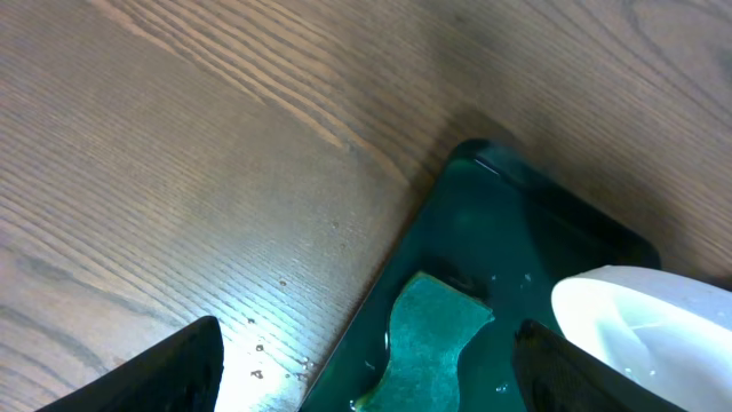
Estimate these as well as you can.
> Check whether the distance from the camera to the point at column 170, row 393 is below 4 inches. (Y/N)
Y
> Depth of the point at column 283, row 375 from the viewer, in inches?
11.5 inches
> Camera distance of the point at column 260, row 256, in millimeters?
296 millimeters
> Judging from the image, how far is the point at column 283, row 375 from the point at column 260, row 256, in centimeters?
9.5 centimeters
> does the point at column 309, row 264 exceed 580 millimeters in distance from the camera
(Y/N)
N
